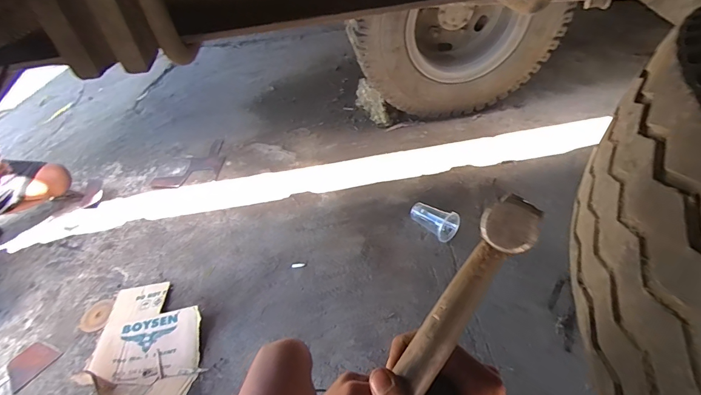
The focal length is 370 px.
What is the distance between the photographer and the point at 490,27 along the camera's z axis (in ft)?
4.905

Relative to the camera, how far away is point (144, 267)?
1.071 metres

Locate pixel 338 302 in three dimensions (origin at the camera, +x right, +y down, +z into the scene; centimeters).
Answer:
(-3.2, 28.0, 100.6)

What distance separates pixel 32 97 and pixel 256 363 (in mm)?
2406

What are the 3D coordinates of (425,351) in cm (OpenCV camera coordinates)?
(4.7, 9.6, 23.7)

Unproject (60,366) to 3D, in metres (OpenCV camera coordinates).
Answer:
(-0.687, 0.400, 0.871)

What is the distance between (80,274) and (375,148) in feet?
3.462

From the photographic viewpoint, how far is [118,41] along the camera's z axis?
0.229 metres

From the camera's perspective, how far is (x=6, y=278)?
103.5 centimetres

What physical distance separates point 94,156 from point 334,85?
42.93 inches

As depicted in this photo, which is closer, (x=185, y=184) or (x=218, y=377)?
(x=218, y=377)

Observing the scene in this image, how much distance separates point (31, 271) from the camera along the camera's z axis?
1.058 metres

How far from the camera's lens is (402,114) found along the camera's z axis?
5.268 ft

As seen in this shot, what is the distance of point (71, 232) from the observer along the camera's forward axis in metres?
1.171

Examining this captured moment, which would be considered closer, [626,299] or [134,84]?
[626,299]

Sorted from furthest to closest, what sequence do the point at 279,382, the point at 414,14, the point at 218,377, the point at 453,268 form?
the point at 414,14 → the point at 453,268 → the point at 218,377 → the point at 279,382

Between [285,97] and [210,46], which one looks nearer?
[285,97]

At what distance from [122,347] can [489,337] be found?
2.914ft

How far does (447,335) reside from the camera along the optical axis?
236 millimetres

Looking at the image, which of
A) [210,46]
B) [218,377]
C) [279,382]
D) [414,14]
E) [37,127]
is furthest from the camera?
[210,46]

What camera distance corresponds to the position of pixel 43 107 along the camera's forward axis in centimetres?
197.4

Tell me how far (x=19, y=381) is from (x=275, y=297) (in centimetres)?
59.6

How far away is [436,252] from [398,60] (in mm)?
710
